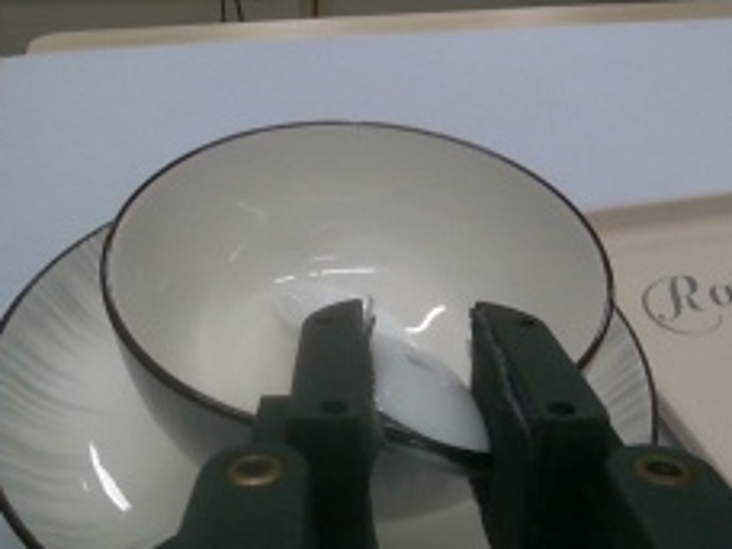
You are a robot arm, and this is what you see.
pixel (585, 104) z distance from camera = 400mm
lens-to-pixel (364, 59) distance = 435mm
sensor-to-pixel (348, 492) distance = 76mm
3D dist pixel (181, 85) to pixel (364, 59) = 113mm
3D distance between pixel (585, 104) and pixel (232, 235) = 275mm
